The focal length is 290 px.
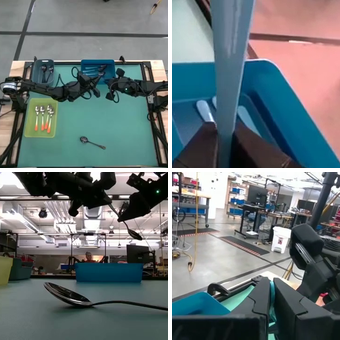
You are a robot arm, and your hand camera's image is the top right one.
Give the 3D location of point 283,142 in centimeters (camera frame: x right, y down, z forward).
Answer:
(3.5, 7.8, 40.5)

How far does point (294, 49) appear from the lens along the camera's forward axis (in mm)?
2395

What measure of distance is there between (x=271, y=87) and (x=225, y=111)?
0.33 m

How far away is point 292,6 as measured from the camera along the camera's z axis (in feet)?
9.51

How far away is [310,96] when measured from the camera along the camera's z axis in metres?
2.11

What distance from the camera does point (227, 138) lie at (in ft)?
0.31

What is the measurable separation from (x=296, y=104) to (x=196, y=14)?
245mm

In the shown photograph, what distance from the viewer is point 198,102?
0.38 m

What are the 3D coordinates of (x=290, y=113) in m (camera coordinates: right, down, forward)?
(0.043, 0.039, 0.398)

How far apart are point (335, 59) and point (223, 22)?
2.66 metres

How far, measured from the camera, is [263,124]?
0.42 meters

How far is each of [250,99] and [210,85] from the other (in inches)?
3.05

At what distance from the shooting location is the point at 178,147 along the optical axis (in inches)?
10.16

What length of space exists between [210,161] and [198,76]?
28.6 centimetres

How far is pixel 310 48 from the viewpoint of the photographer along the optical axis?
2.54 meters

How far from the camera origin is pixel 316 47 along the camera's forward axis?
2.62m

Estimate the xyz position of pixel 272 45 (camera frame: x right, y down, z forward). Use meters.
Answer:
(0.111, -0.289, 2.259)

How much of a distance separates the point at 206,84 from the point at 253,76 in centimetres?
7.6
